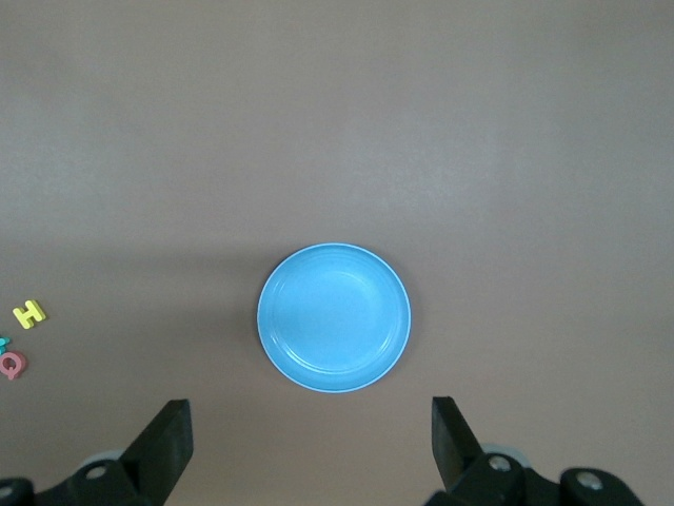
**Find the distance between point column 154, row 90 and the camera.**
52.0 cm

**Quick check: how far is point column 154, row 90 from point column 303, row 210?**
24.6 cm

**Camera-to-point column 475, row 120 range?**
51.8 cm

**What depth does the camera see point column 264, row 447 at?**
56.9 cm

